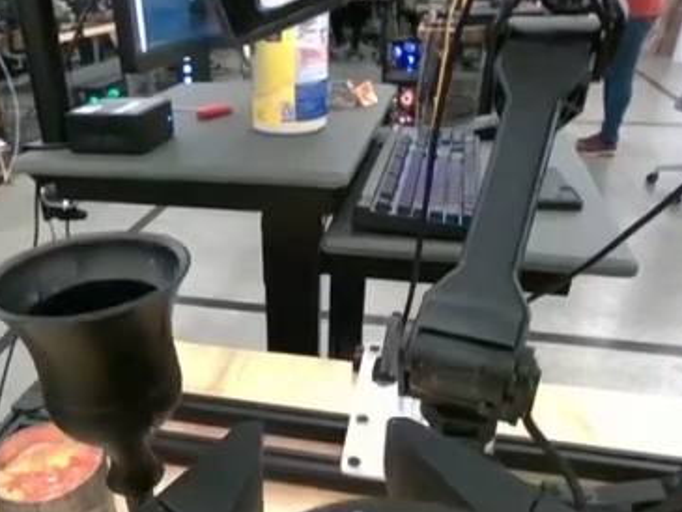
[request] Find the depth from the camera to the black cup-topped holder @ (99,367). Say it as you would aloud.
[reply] Four inches.
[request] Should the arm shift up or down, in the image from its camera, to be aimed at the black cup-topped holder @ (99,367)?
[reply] Up.
